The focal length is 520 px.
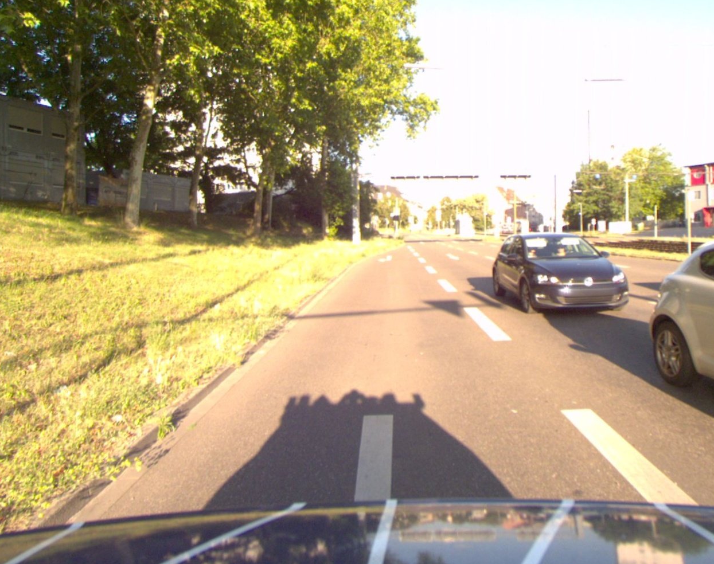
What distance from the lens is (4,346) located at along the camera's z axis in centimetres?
665

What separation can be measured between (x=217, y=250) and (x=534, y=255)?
49.6 feet

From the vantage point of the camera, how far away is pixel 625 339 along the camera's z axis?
296 inches

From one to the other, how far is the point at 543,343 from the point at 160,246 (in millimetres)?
15355

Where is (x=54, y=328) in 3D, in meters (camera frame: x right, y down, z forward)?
(-4.23, 0.63, 7.80)

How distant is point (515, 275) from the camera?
973 cm

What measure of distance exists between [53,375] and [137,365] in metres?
0.86

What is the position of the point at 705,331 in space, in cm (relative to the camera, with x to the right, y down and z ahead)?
(290, 40, 416)

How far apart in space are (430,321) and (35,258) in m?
9.01

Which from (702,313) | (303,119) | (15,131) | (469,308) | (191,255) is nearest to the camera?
(702,313)

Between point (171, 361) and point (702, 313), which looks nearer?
point (702, 313)

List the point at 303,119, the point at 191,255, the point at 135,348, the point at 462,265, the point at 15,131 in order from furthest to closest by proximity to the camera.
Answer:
1. the point at 15,131
2. the point at 303,119
3. the point at 462,265
4. the point at 191,255
5. the point at 135,348

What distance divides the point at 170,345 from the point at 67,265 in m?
5.75

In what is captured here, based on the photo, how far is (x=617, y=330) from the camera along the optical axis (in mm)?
8083

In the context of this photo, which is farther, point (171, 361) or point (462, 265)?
point (462, 265)

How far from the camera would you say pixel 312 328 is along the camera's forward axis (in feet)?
31.1

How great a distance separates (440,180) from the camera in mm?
41062

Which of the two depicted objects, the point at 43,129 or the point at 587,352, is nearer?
the point at 587,352

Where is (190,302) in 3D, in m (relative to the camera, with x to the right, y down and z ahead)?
(-3.38, 0.39, 11.12)

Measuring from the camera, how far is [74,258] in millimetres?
12873

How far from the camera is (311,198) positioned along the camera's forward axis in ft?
174

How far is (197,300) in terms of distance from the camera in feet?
38.6

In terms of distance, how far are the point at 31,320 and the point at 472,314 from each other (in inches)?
287
